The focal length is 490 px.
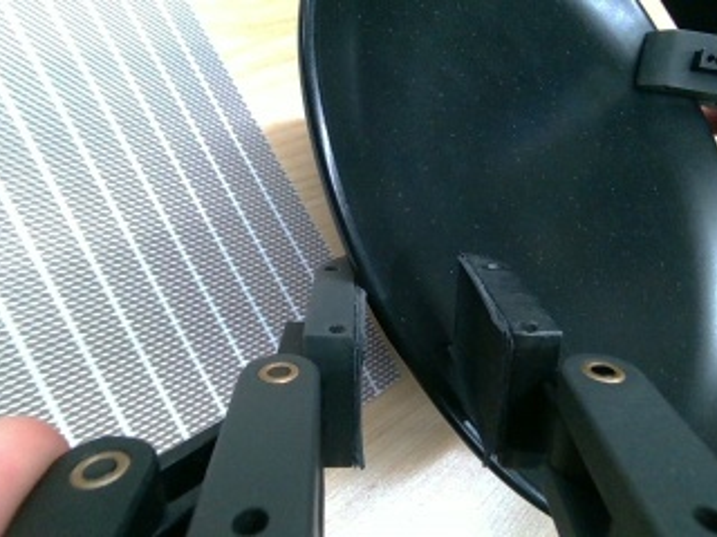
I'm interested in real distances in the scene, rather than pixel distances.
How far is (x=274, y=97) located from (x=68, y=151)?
0.082m

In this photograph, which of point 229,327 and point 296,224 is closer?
point 229,327

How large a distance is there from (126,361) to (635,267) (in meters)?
0.189

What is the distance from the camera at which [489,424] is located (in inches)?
3.33

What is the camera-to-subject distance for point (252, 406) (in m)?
0.065

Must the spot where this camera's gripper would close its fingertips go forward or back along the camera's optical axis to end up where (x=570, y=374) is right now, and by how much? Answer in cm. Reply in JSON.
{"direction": "back", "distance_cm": 4.4}

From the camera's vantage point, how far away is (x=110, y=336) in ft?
0.470

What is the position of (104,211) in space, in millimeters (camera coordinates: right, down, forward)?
(-80, -18, 154)

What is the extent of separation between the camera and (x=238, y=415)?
0.206 ft

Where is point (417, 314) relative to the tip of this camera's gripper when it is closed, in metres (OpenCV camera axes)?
(0.002, 0.003, 0.002)

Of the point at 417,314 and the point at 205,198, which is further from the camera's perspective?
the point at 205,198

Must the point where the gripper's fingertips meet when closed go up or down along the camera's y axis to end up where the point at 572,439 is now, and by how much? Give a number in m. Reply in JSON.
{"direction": "down", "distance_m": 0.017}

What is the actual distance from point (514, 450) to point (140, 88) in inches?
6.62

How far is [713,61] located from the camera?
19.6 cm

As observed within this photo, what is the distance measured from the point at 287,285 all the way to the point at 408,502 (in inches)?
3.51

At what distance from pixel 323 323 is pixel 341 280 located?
0.055 feet

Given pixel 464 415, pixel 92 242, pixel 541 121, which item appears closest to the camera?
pixel 464 415

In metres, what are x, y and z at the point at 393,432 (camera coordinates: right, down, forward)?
(0.013, 0.061, 0.179)

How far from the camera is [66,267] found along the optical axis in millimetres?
143

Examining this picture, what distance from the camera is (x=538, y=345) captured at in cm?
7.4

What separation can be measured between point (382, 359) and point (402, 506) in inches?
2.06

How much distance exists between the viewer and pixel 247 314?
0.543 feet

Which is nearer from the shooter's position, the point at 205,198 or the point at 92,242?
the point at 92,242

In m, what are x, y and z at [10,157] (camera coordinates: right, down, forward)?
(-0.104, -0.033, 0.146)

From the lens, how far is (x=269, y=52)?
0.685 ft

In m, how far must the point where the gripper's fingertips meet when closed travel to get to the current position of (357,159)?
0.039

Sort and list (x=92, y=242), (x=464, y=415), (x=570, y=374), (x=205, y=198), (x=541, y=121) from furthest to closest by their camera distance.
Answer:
(x=541, y=121) → (x=205, y=198) → (x=92, y=242) → (x=464, y=415) → (x=570, y=374)
